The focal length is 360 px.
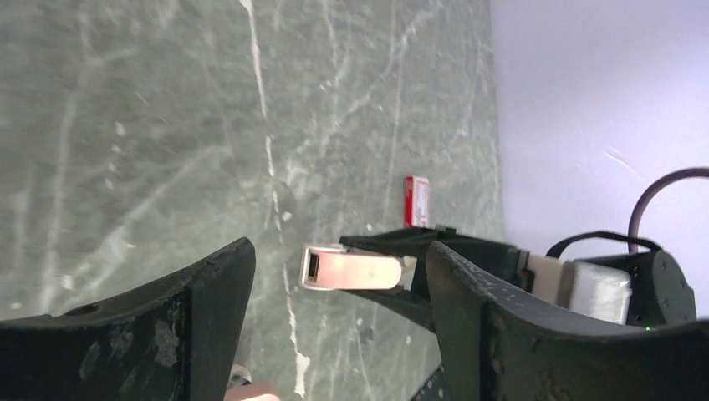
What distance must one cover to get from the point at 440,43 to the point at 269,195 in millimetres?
384

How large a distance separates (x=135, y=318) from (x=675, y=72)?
2.716ft

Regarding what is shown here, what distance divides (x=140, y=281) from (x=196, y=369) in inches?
5.22

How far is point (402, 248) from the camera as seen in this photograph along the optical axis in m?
0.257

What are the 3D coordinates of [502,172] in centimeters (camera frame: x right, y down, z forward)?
(33.2, -6.7, 80.0)

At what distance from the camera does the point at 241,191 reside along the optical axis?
0.255 meters

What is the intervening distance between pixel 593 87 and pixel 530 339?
0.784 metres

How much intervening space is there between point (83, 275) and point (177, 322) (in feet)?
0.446

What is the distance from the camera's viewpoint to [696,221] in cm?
61.5

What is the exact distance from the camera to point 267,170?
0.273 meters

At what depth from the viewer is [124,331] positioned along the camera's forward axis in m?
0.065

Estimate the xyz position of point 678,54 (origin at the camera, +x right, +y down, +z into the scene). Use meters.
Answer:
(0.543, -0.248, 0.598)

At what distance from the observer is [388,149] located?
0.408 m

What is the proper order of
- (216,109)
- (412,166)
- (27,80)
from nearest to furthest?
1. (27,80)
2. (216,109)
3. (412,166)

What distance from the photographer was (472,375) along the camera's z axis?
9.1cm

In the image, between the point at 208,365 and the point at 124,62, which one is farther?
the point at 124,62

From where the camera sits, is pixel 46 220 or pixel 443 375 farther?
pixel 443 375

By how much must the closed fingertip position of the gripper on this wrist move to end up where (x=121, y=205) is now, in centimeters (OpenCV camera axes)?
(-12.0, -1.6, 4.6)

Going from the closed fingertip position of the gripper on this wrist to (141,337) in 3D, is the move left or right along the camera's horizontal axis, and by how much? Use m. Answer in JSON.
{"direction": "left", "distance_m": 0.036}

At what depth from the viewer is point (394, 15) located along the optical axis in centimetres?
42.2

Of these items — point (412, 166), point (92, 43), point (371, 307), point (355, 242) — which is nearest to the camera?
point (92, 43)

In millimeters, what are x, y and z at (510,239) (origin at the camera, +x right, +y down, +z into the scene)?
(355, 83, 814)

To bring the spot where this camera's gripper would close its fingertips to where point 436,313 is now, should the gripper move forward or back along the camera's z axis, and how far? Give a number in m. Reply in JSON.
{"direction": "back", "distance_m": 0.021}

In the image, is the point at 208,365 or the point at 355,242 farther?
the point at 355,242

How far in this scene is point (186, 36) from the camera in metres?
0.225

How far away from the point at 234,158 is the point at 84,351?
0.681 feet

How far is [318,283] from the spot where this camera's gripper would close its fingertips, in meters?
0.086
